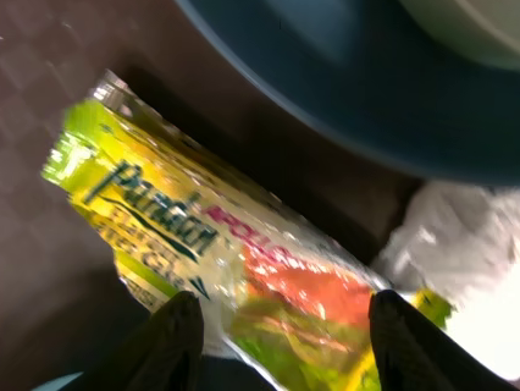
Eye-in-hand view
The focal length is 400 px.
[request] How far apart sideways are the gripper tips and the white bowl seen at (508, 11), and in what direction? Roughly is fine.
[reply] Should be 8 cm right.
[request] What's the vertical misalignment between the gripper heading and the dark-blue plate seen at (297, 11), seen in the wrist cam? Roughly is fine.
[reply] Jog 6 cm up.
[request] Along the tool's pointing axis, how far past the tip is the dark-blue plate? Roughly is fine.
[reply] That'd be 7 cm.
[request] The white bowl relative to the end effector axis, up/down, as seen from the wrist camera? Roughly is fine.
[reply] Offset is 6 cm up.
